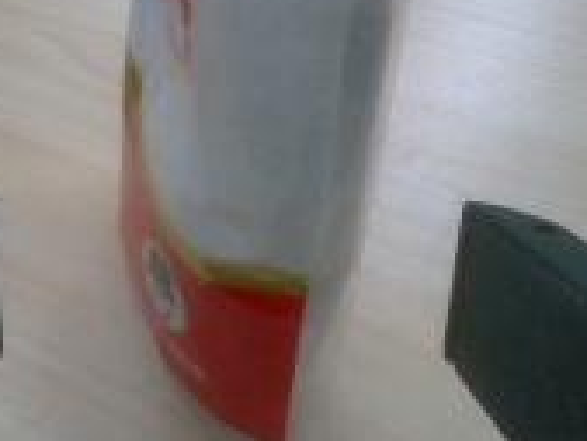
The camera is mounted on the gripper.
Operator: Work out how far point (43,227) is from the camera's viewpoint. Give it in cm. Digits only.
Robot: 23.3
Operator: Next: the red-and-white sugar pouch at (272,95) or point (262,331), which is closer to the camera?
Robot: red-and-white sugar pouch at (272,95)
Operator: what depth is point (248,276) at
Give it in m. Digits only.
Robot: 0.129
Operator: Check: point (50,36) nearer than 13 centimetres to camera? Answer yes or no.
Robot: no
